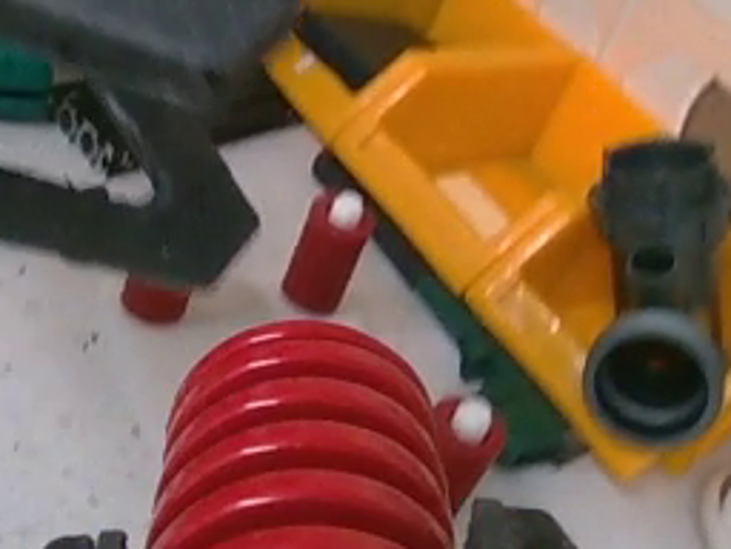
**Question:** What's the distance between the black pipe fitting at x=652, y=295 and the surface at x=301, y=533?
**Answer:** 16.6 in

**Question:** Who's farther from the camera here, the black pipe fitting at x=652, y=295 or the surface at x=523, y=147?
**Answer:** the surface at x=523, y=147

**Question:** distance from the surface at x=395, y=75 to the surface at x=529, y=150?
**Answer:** 5.7 in

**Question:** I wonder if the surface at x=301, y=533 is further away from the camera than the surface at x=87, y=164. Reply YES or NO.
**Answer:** NO

